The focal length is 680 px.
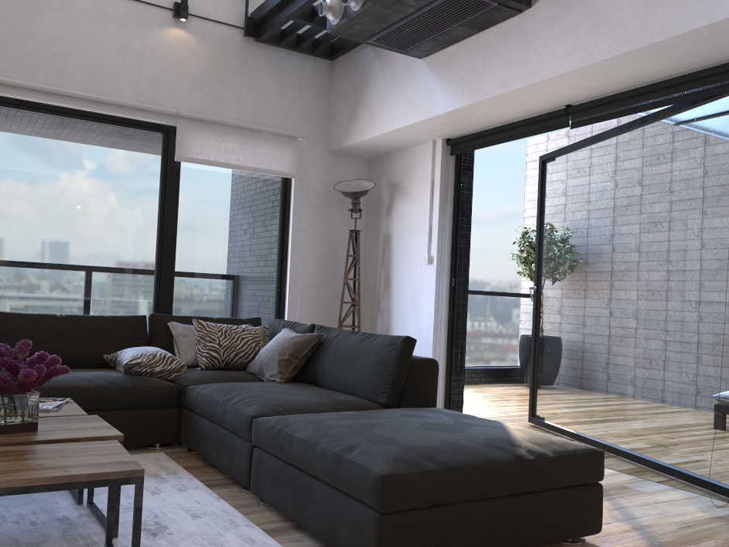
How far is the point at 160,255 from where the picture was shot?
4.92 metres

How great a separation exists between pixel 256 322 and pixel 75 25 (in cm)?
233

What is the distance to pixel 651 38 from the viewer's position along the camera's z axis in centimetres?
304

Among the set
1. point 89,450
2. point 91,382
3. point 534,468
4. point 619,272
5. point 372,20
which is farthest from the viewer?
point 619,272

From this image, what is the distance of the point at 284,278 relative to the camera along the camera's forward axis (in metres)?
5.42

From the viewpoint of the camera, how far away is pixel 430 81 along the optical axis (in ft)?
14.5

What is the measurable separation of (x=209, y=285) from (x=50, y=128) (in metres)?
1.52

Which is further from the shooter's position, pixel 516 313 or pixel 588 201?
pixel 516 313

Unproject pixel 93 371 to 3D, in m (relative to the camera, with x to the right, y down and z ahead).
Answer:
(-1.53, 0.55, 3.84)

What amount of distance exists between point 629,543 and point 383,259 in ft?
10.8

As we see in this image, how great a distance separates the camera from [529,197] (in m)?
8.60

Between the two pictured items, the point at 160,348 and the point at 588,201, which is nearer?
the point at 160,348

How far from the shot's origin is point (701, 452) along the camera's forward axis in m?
3.51

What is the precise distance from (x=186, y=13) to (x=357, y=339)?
9.18 feet

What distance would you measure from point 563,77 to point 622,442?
2191mm

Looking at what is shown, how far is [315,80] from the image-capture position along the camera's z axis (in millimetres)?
5525

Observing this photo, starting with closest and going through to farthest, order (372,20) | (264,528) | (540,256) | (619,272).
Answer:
(264,528) → (372,20) → (619,272) → (540,256)

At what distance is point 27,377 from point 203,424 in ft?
4.27

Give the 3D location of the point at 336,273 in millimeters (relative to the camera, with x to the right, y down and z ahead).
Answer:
(-228, 0, 5612)

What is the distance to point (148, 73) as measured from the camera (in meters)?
4.82

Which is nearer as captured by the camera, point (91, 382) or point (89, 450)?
point (89, 450)

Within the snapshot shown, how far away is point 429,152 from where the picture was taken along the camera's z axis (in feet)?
16.6

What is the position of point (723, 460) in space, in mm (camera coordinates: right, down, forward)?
(1771, 922, 3364)
